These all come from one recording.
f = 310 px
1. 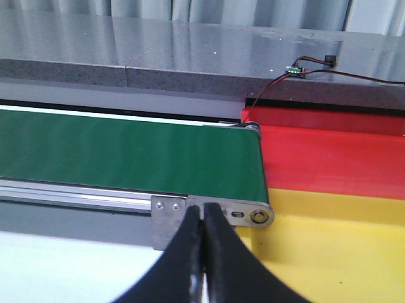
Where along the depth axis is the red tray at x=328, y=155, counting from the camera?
20 in
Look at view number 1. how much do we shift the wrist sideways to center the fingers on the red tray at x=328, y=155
right 8 in
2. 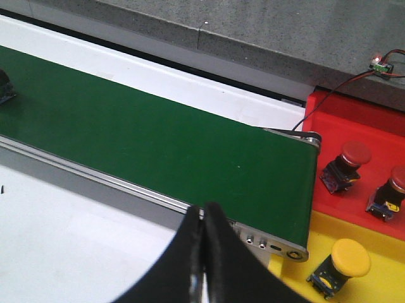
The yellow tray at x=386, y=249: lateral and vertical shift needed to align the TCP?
right 9 in; down 7 in
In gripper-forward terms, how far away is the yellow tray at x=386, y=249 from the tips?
9 in
